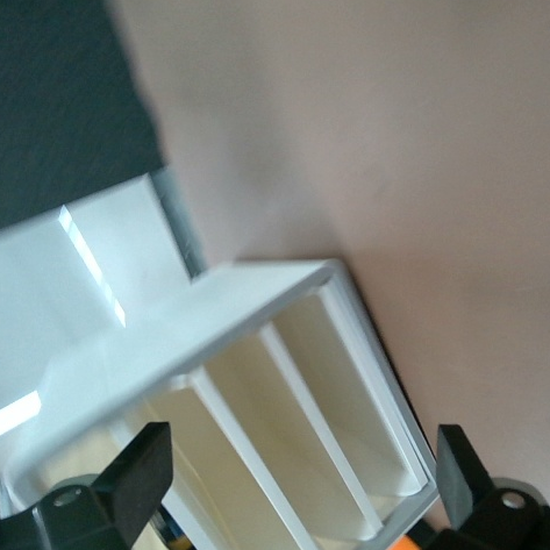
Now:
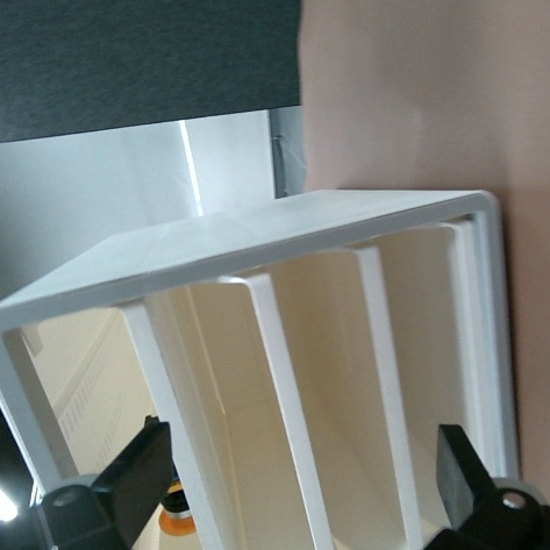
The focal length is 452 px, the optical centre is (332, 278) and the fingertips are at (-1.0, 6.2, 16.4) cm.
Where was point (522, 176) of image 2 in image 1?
[350, 243]
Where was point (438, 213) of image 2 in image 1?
[306, 284]
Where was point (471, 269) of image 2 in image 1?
[342, 313]
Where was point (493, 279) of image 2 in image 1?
[359, 315]
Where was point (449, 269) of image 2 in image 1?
[329, 320]
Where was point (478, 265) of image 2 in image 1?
[346, 309]
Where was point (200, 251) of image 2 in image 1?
[149, 369]
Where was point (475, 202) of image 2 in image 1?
[327, 270]
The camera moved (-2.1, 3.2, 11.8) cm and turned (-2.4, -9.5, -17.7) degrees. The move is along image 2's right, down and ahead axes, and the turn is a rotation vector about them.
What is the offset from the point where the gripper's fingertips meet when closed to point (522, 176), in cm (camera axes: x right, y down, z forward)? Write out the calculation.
In image 1: (350, 243)
Lens distortion: small
Without the rotation = (350, 243) rotated by (2.4, 9.5, 17.7) degrees = (438, 242)
Disparity in x = 438 - 522 = -84 px
Pixels from centre = 438 - 332 = 106 px
Depth = (focal length · move right - pixels from centre · move ahead) / disparity = (452 · (-2.1) - 106 · 11.8) / (-84) = (-949.2 - 1250.8) / (-84) = -2200 / (-84) = 26.2 cm
Right of the camera = (x - centre x) · depth / focal length = (522 - 332) · 26.2 / 452 = 11.0 cm
Down from the camera = (y - centre y) · depth / focal length = (176 - 278) · 26.2 / 452 = -5.9 cm
From the fingertips = (right, down, depth) - fingertips = (11.0, -5.9, 26.2) - (-1.0, 6.2, 16.4) = (12.0, -12.1, 9.8) cm
Is that point where the fingertips would close? no
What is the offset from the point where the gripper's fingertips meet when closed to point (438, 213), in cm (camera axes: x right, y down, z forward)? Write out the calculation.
In image 1: (306, 284)
Lens distortion: small
Without the rotation = (306, 284) rotated by (2.4, 9.5, 17.7) degrees = (382, 269)
Disparity in x = 382 - 438 = -56 px
Pixels from centre = 382 - 332 = 50 px
Depth = (focal length · move right - pixels from centre · move ahead) / disparity = (452 · (-2.1) - 50 · 11.8) / (-56) = (-949.2 - 590) / (-56) = -1539.2 / (-56) = 27.5 cm
Right of the camera = (x - centre x) · depth / focal length = (438 - 332) · 27.5 / 452 = 6.4 cm
Down from the camera = (y - centre y) · depth / focal length = (213 - 278) · 27.5 / 452 = -4.0 cm
From the fingertips = (right, down, depth) - fingertips = (6.4, -4.0, 27.5) - (-1.0, 6.2, 16.4) = (7.4, -10.2, 11.1) cm
Is that point where the fingertips would close? no
